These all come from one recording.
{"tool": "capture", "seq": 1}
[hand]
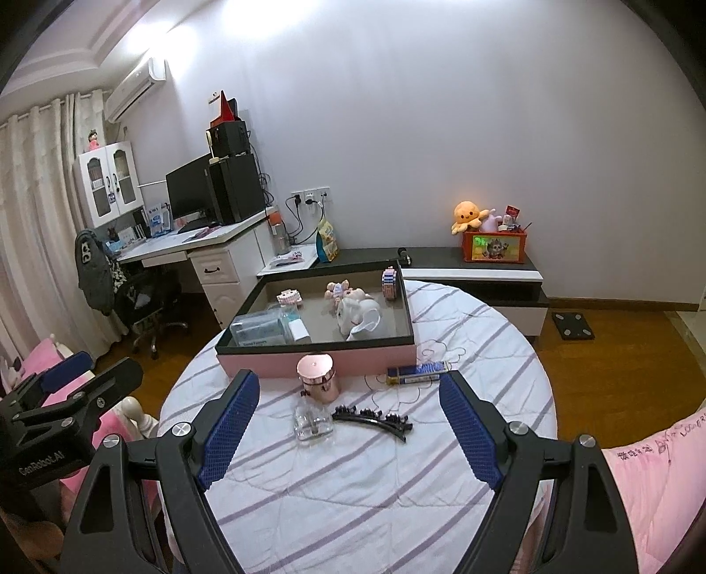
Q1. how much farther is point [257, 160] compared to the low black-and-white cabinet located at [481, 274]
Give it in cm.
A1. 32.3 cm

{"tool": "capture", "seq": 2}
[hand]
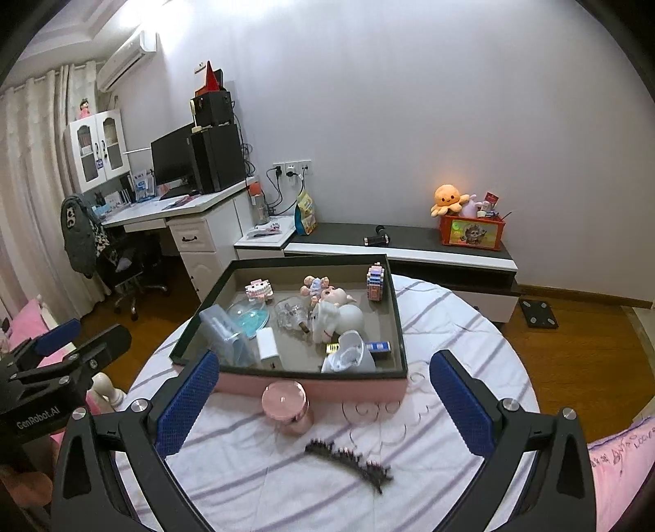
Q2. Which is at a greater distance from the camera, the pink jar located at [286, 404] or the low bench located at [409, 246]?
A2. The low bench

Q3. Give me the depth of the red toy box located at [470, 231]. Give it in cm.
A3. 106.5 cm

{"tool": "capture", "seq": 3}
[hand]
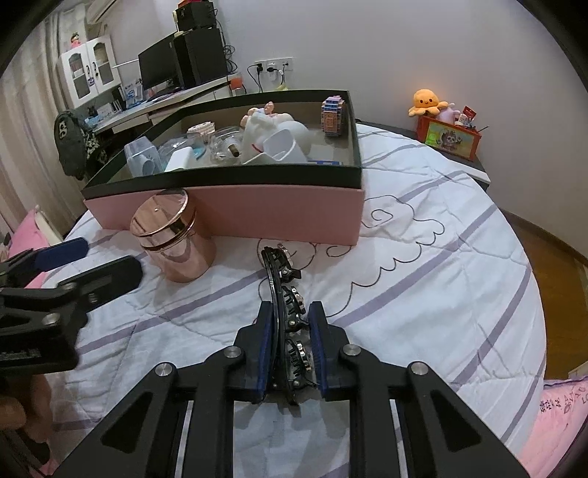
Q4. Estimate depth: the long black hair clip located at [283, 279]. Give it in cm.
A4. 13.4 cm

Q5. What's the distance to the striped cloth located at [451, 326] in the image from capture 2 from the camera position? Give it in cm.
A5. 32.6 cm

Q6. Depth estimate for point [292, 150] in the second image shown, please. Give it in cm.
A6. 131.3 cm

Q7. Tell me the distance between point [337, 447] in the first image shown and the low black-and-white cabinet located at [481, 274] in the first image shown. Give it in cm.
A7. 110.5 cm

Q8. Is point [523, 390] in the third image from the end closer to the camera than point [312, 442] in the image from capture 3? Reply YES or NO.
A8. NO

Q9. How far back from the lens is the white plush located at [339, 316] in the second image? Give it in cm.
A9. 31.6 cm

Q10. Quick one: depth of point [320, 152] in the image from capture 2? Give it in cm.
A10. 127.3 cm

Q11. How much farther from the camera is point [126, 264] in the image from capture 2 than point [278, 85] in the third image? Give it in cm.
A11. 32.3 cm

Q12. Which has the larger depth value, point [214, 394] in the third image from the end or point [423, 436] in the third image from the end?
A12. Point [214, 394] in the third image from the end

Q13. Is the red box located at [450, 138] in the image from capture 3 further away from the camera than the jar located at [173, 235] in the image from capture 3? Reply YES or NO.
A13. YES

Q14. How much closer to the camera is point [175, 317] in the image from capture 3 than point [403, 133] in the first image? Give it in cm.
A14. 105.9 cm

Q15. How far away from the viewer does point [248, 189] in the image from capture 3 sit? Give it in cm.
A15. 12.9 cm

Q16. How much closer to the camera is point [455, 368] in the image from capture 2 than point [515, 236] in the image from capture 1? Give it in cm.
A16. 102.4 cm

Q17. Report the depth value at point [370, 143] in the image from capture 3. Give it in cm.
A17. 24.5 cm

